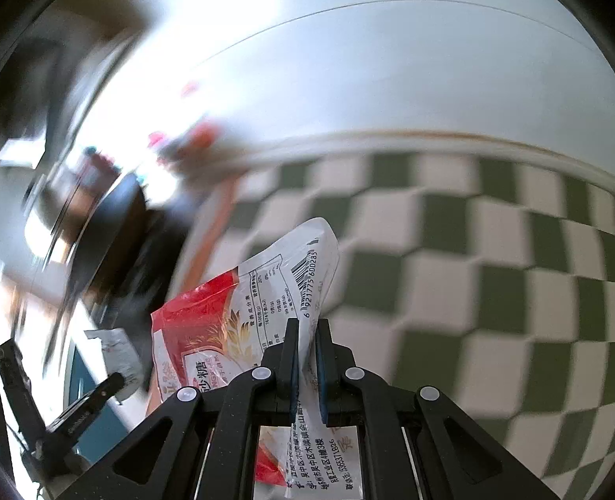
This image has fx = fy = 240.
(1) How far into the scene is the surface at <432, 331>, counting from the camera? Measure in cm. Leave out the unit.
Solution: 20.9
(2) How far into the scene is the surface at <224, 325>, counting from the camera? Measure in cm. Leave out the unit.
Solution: 13.0
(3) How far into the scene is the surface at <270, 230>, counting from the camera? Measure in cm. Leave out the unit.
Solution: 34.6
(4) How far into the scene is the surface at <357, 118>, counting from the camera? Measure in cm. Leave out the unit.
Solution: 31.1
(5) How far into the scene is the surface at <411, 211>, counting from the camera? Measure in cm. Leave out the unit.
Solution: 27.5
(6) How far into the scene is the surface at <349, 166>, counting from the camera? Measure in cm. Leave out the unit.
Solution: 34.1
